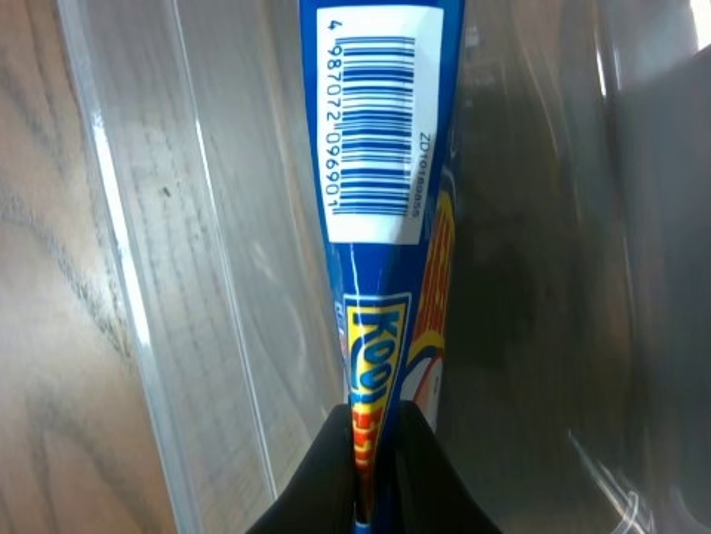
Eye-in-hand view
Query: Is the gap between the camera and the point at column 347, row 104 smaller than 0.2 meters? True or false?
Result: true
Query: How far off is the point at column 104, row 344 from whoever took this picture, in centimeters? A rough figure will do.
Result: 21 centimeters
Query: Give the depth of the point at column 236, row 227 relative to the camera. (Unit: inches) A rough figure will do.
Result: 7 inches
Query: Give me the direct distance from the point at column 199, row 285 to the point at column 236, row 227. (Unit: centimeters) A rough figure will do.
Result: 3 centimeters
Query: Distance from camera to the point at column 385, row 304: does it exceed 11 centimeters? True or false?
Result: false
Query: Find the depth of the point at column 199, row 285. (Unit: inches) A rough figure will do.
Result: 8 inches
